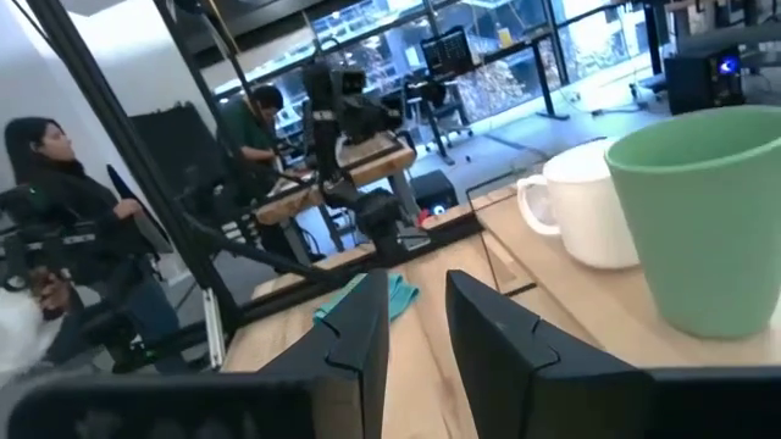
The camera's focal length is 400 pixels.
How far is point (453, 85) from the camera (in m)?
4.615
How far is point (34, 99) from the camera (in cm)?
317.2
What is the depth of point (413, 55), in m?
4.515
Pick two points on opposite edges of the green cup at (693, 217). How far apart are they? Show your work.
Actual span: about 13.9 cm
Edges: (693, 114), (693, 334)
Apparent span = 334 - 114 = 220 px
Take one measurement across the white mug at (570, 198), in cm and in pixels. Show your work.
Actual span: about 10.0 cm
Edges: (560, 154), (585, 263)
Apparent span = sqrt((585 - 560)^2 + (263 - 154)^2) = 112 px
